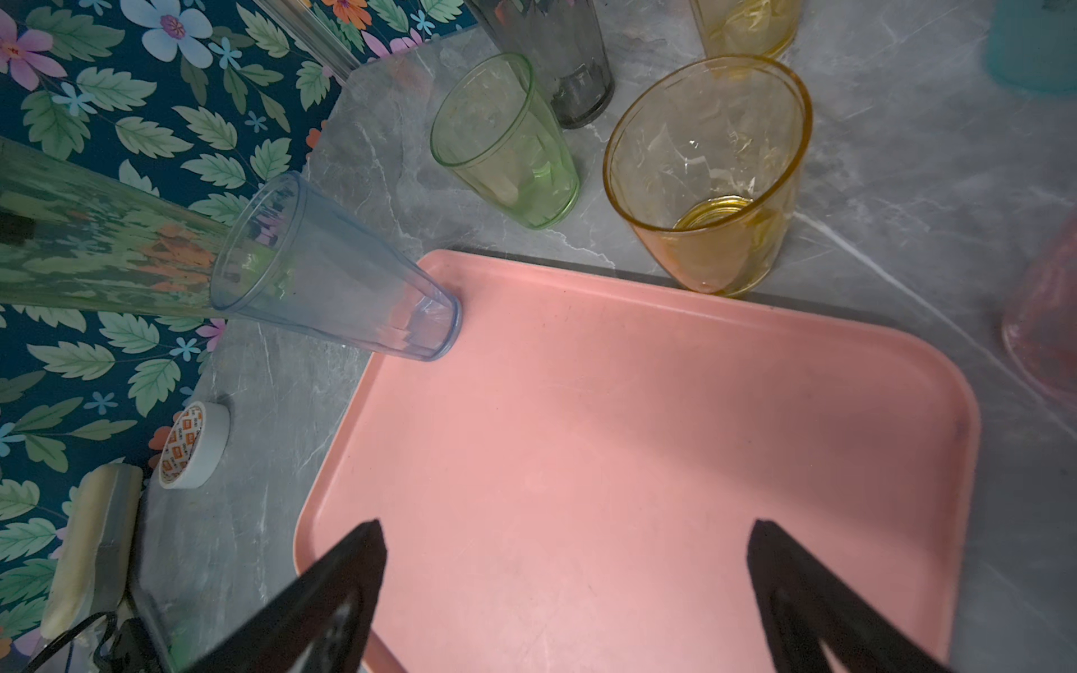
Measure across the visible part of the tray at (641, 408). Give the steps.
Real size ≈ 40.0 cm
Edges: (330, 449), (963, 546)
Size in pixels = √((963 − 330)² + (546 − 449)²) = 640 px
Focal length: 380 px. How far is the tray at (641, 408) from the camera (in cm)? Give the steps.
Depth = focal length × real size / size in pixels = 380 × 40.0 / 640 = 23.8 cm
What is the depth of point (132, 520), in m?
0.47
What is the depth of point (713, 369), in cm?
21.1
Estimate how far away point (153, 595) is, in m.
0.41
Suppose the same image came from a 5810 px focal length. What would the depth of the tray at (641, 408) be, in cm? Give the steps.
Depth = focal length × real size / size in pixels = 5810 × 40.0 / 640 = 363.1 cm
